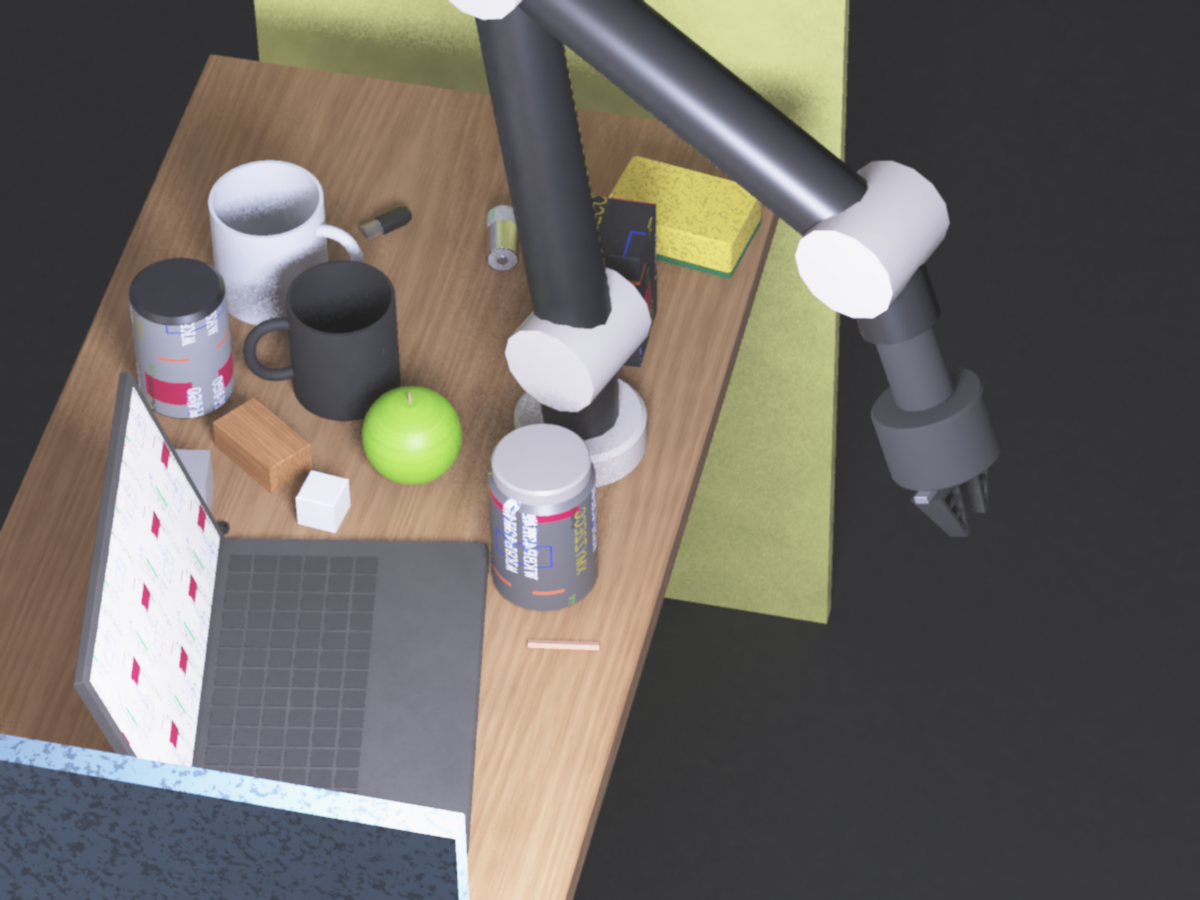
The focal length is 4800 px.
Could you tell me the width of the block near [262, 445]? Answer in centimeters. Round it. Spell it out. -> Five centimetres.
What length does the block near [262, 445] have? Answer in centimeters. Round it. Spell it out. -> Eight centimetres.
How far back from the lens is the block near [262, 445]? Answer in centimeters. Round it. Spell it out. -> Three hundred sixty-seven centimetres.
